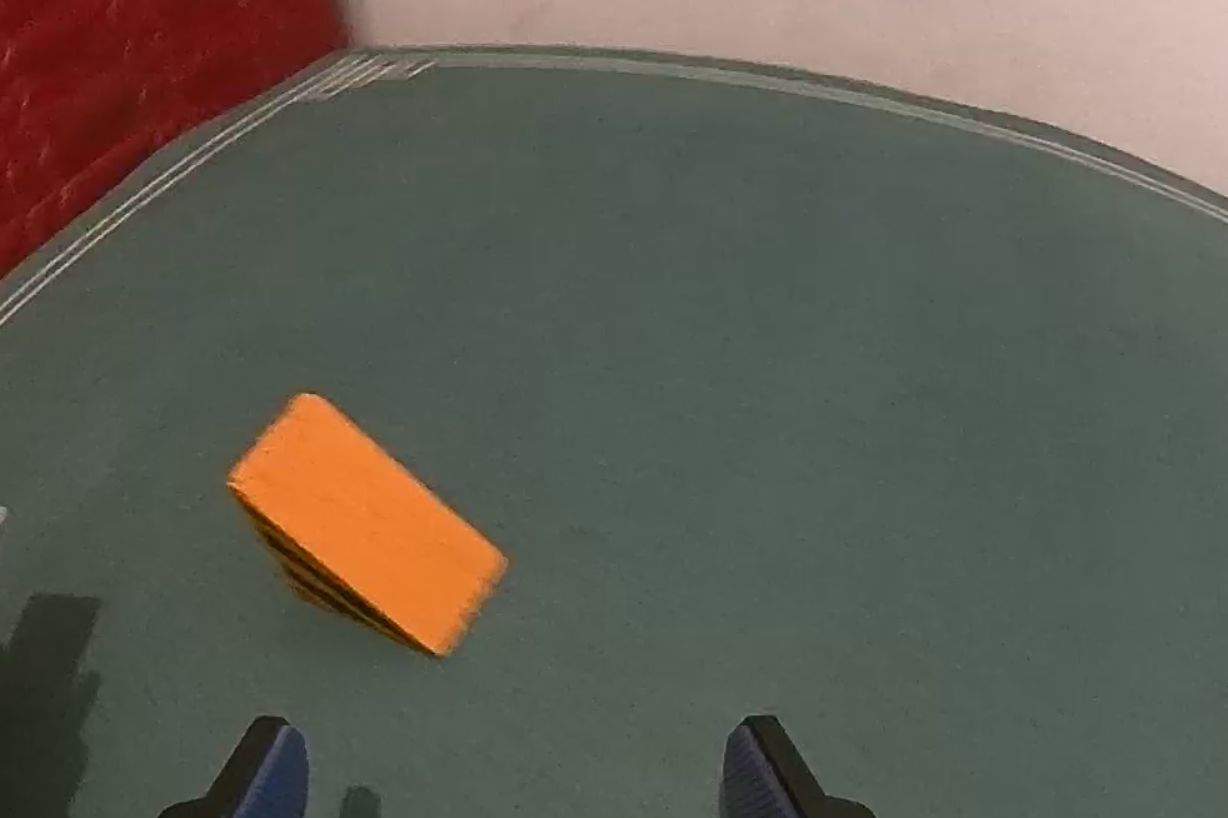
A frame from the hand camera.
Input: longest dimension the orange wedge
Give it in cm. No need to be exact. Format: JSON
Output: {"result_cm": 6}
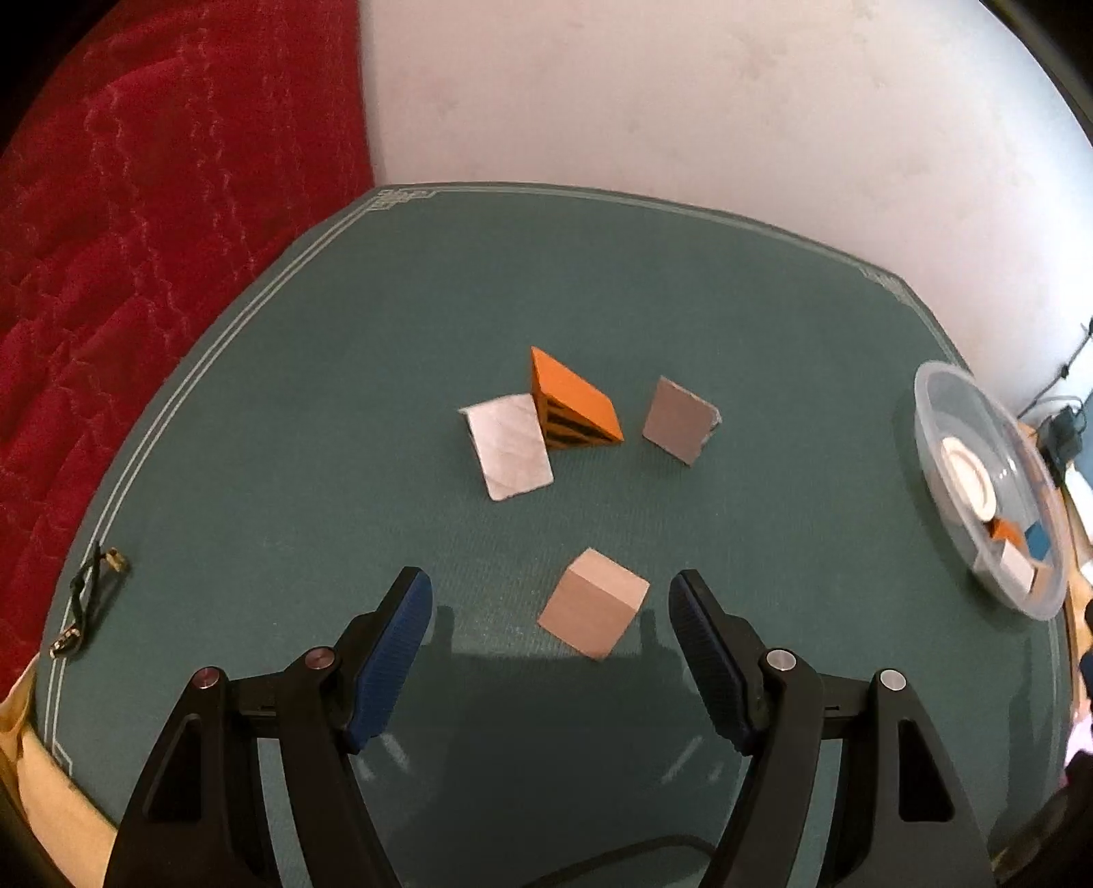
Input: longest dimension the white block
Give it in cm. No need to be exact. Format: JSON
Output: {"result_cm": 4}
